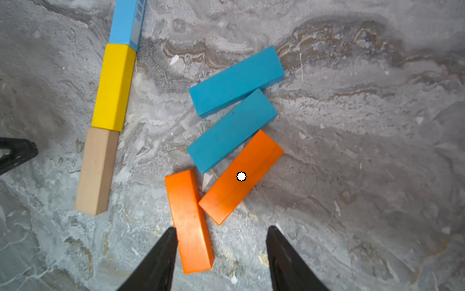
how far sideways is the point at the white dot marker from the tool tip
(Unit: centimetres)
right: 1.6
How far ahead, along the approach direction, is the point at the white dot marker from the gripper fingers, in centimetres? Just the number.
6.2
